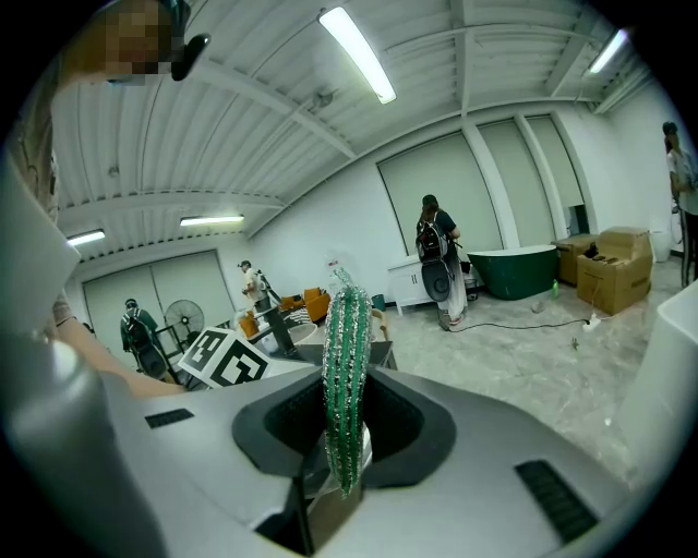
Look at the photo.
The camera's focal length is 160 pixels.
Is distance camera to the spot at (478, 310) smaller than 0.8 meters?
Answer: Nope.
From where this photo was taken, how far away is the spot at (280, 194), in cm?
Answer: 314.9 centimeters.
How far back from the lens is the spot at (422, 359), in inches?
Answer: 53.9 inches.
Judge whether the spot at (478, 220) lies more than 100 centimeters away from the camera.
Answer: Yep.
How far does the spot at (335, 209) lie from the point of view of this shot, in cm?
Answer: 307.2 centimeters.
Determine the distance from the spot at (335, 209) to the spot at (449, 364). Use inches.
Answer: 121.3 inches.
